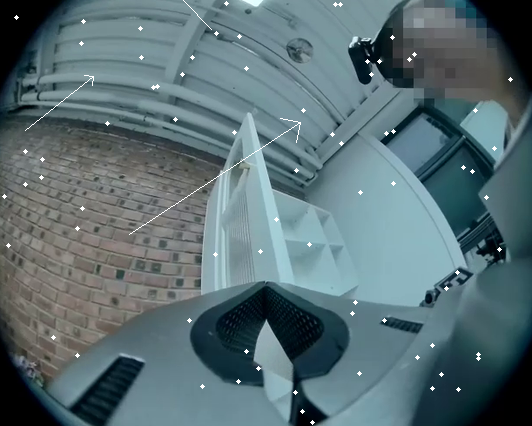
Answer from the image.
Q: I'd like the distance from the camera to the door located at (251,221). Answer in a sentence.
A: The camera is 7.4 inches from the door located at (251,221).
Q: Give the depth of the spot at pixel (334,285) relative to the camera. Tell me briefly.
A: Roughly 27.1 inches from the viewpoint.
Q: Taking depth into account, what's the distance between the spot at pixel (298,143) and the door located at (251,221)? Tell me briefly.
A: approx 67.8 inches
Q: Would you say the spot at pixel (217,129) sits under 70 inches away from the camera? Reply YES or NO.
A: YES
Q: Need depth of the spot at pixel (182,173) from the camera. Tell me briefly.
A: 32.9 inches.
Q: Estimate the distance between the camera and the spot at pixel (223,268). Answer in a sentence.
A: The camera is 13.6 inches from the spot at pixel (223,268).
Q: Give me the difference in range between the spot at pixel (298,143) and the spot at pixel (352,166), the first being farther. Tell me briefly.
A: Estimated 10.9 inches.
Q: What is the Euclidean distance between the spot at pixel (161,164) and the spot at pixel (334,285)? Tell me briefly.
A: Roughly 55.4 inches.
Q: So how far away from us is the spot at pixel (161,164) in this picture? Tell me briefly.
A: 30.2 inches from the camera.
